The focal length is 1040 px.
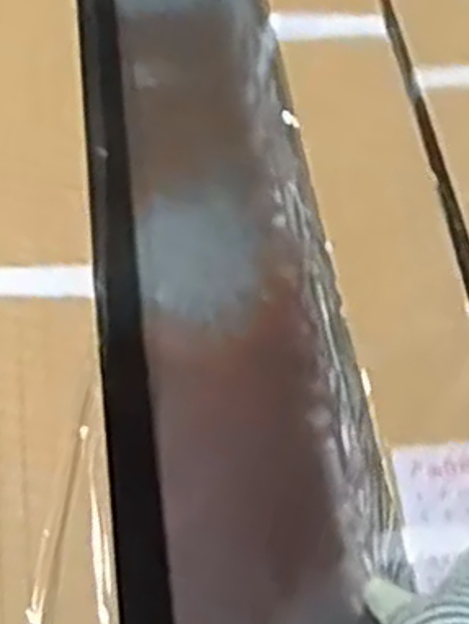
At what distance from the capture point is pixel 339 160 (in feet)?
2.584

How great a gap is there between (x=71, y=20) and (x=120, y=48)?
96 millimetres

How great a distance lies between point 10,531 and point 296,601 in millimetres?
228

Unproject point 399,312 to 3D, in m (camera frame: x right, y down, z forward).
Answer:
(0.116, 0.001, 0.759)

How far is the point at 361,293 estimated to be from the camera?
2.515 ft

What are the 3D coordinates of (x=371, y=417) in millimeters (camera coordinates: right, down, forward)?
(95, 74, 738)

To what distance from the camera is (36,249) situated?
2.642 ft

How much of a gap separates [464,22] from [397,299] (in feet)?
0.881

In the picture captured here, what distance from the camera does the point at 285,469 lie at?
81.1 centimetres

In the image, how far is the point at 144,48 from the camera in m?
0.925

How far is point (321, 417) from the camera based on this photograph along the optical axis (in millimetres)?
831

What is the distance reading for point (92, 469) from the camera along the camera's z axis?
0.687 m

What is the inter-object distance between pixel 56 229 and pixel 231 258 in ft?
0.513

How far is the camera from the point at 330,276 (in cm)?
77.7

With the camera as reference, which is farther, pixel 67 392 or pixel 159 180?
pixel 159 180

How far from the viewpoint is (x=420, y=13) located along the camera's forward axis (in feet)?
2.911

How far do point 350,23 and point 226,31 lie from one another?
138 mm

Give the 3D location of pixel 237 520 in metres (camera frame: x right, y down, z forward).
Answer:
(0.002, 0.157, 0.785)

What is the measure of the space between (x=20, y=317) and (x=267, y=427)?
8.72 inches
